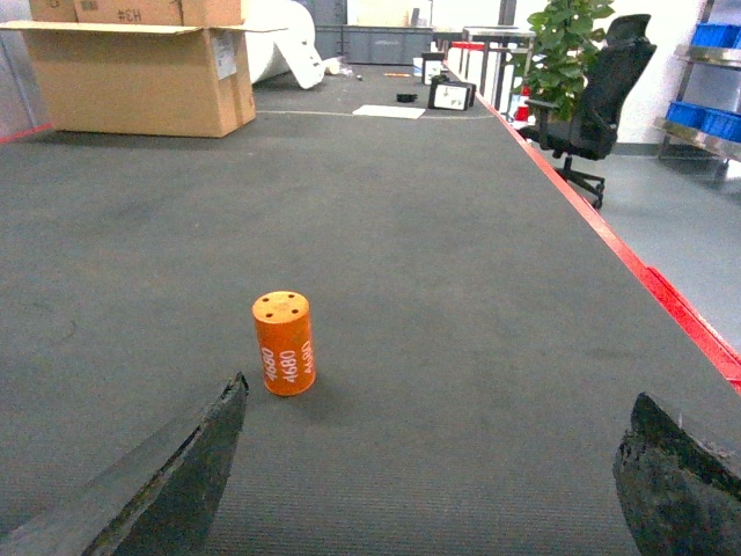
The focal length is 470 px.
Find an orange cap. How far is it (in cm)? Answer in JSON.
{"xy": [281, 315], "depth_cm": 36.8}
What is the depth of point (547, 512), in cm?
32.3
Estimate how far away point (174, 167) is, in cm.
96.8
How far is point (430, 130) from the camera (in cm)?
131.4
